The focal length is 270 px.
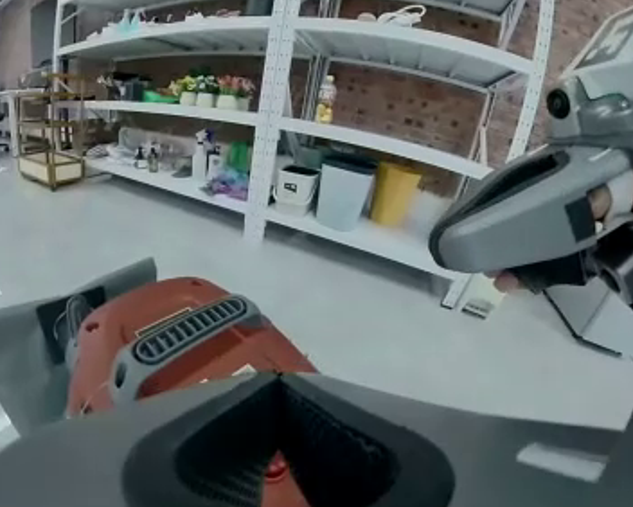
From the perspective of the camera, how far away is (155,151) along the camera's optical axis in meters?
1.403

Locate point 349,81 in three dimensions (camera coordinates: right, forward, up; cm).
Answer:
(22.6, 146.9, 102.6)

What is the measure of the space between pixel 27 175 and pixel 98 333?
2407mm

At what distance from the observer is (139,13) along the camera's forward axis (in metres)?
1.062

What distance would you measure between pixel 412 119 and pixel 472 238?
164.0 centimetres

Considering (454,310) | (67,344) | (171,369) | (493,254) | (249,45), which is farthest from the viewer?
(249,45)

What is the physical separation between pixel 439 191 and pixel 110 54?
2659 millimetres

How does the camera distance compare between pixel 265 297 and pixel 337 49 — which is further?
pixel 337 49

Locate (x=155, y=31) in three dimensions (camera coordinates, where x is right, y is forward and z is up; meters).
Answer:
(-0.786, 0.985, 1.153)

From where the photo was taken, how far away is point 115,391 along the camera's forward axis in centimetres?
14.4

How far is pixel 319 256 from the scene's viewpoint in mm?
1343

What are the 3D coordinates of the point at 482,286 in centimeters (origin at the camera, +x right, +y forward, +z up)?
(72.1, 111.0, -14.6)

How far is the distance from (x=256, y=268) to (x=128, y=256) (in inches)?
21.83

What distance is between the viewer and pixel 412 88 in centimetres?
140.4

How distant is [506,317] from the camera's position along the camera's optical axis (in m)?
1.233

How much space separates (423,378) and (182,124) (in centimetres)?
220.2

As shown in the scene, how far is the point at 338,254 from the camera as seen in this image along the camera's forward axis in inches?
55.54

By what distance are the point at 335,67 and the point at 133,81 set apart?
1459 millimetres

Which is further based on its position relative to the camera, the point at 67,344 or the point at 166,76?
the point at 166,76

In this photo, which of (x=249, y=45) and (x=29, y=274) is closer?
(x=29, y=274)

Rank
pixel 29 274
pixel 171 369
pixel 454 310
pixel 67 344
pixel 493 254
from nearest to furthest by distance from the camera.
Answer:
pixel 493 254
pixel 171 369
pixel 67 344
pixel 29 274
pixel 454 310

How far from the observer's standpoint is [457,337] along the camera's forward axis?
1034 millimetres

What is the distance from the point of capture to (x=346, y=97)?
151.5 cm
